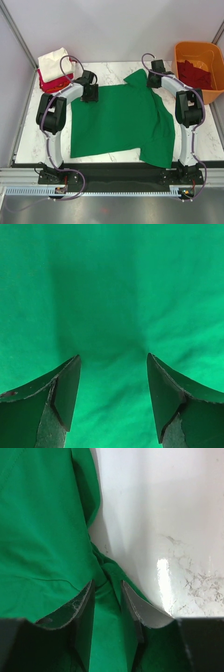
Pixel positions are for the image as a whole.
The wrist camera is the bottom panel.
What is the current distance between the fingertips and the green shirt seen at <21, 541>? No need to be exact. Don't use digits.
ninety-five millimetres
